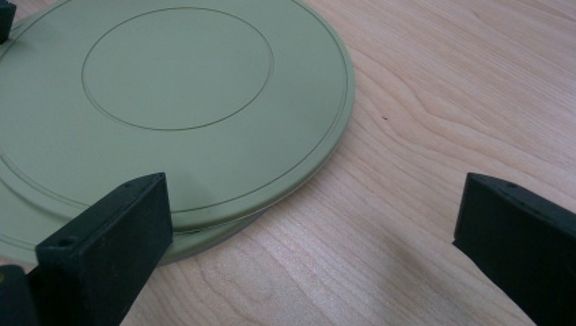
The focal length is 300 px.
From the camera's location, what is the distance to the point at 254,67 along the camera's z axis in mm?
122

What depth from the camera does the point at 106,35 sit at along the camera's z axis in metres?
0.129

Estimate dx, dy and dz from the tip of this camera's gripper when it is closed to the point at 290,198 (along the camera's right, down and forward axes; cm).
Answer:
(-0.8, 0.8, 0.8)

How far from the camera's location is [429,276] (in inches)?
4.29

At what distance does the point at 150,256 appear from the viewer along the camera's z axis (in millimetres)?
71

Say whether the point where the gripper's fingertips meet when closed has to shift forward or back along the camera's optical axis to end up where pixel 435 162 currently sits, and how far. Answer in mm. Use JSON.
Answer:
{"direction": "forward", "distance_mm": 23}

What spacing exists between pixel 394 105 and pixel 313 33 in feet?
0.180

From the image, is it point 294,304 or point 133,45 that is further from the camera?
point 133,45

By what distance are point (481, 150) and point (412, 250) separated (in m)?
0.067

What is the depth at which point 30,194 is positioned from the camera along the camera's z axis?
8.9 cm

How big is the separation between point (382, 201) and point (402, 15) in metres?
0.141

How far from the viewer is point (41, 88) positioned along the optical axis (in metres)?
0.107

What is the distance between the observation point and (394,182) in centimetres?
12.8

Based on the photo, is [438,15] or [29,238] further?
[438,15]

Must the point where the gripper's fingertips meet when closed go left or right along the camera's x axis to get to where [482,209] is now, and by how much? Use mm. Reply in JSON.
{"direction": "right", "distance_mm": 41}

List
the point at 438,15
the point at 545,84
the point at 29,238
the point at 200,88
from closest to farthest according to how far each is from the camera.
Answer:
the point at 29,238, the point at 200,88, the point at 545,84, the point at 438,15

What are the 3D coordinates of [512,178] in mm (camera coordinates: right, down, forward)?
(103, 7, 134)

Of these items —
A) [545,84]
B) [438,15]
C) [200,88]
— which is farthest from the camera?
[438,15]

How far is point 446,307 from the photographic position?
0.104 metres

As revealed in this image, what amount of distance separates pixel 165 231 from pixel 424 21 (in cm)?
20.4

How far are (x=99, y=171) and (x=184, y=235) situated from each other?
3.4cm

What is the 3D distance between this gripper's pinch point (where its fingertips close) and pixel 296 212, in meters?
0.015

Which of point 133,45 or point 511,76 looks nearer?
point 133,45

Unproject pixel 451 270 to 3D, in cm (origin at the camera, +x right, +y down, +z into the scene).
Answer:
(6.2, 4.1, 11.0)

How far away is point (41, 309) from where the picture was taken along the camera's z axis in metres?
0.051

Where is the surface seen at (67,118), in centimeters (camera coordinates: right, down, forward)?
(-7.6, -1.5, 10.1)

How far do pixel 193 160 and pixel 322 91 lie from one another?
5.7 cm
